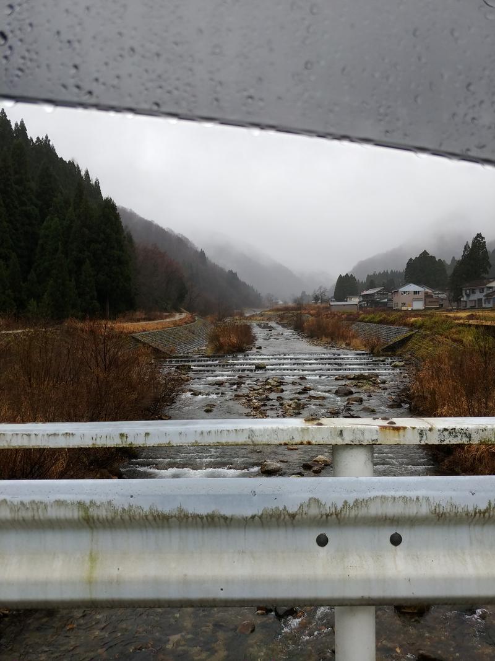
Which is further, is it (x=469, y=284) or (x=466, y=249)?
(x=469, y=284)

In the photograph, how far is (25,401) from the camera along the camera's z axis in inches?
229

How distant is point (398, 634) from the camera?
3.12m

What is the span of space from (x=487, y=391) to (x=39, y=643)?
22.8ft

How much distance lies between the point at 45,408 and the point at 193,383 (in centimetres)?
899

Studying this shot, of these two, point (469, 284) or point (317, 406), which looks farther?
point (469, 284)

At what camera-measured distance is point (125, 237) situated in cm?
4762

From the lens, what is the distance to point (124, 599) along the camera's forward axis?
1315 millimetres

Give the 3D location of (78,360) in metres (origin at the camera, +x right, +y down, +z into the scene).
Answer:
(-3.23, 0.58, 8.41)

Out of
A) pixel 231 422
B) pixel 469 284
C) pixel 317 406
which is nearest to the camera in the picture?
pixel 231 422

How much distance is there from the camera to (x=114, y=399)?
25.3 ft

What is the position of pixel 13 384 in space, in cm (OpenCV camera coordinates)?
(-356, 82, 671)

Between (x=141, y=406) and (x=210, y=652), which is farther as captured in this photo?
(x=141, y=406)

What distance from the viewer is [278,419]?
1.78 metres

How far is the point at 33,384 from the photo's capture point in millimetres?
6777

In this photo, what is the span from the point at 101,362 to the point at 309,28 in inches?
330

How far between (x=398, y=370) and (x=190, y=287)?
179 ft

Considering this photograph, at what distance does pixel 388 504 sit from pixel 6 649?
3.11 m

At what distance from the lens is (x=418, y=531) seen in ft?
4.34

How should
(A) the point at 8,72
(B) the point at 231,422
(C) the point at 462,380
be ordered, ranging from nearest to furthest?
(A) the point at 8,72 → (B) the point at 231,422 → (C) the point at 462,380

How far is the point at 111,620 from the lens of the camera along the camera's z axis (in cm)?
326

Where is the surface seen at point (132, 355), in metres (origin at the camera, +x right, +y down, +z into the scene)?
(-2.62, 0.58, 10.01)

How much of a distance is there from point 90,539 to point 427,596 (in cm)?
102
